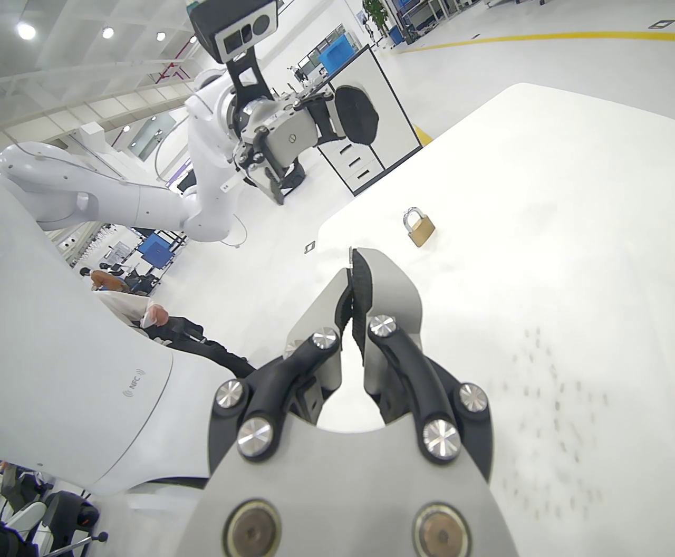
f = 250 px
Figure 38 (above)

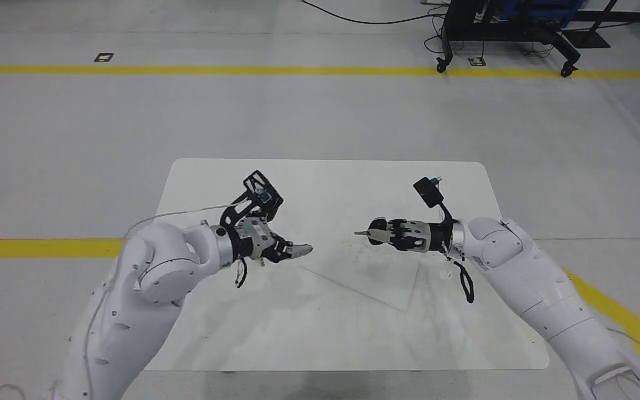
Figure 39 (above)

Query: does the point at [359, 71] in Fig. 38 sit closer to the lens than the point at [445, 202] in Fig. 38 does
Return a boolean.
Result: false
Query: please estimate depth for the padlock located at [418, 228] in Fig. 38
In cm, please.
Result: 41 cm
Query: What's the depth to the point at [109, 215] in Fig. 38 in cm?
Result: 42 cm
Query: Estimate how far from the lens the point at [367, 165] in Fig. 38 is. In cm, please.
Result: 216 cm
